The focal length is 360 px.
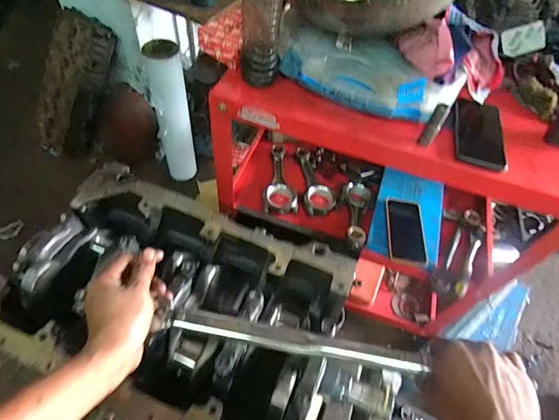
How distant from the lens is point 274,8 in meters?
0.501

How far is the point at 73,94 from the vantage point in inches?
49.81

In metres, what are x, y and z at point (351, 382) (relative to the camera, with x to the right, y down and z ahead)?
(0.092, 0.218, 0.455)

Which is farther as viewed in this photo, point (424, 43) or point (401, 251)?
point (401, 251)

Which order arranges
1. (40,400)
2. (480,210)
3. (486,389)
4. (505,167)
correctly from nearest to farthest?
(40,400) < (486,389) < (505,167) < (480,210)

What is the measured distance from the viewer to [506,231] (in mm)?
1336

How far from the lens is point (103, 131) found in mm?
1309

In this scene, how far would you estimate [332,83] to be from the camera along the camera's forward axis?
1.882 feet

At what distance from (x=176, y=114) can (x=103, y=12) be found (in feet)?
1.397

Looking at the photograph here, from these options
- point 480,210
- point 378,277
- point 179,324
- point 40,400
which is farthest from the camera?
point 378,277

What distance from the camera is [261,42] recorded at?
539 millimetres

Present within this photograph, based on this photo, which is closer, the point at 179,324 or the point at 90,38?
the point at 179,324

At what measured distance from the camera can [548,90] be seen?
63.2 centimetres

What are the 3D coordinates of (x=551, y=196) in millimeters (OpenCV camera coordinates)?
(411, -20, 540)

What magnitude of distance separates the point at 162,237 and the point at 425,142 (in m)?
0.438

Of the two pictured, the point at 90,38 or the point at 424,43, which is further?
the point at 90,38

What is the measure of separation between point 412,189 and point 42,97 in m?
1.253

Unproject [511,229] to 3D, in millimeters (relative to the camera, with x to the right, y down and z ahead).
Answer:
(862, 73, 1335)

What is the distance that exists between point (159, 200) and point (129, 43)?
0.972 meters

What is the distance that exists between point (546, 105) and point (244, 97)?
20.88 inches

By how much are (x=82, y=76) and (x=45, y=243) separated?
978mm

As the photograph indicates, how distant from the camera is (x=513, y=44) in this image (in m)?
0.819

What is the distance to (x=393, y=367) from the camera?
376 millimetres
